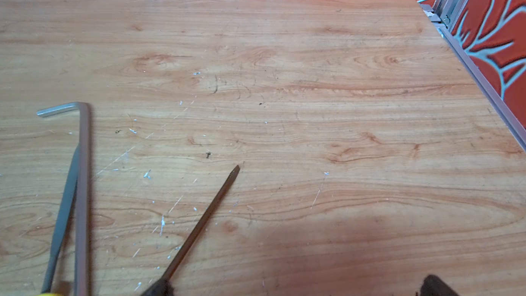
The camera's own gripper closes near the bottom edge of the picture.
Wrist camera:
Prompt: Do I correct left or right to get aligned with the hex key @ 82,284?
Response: Left.

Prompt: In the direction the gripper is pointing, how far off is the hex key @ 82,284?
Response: Approx. 3.8 cm.

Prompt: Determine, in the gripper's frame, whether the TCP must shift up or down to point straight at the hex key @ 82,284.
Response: Down.

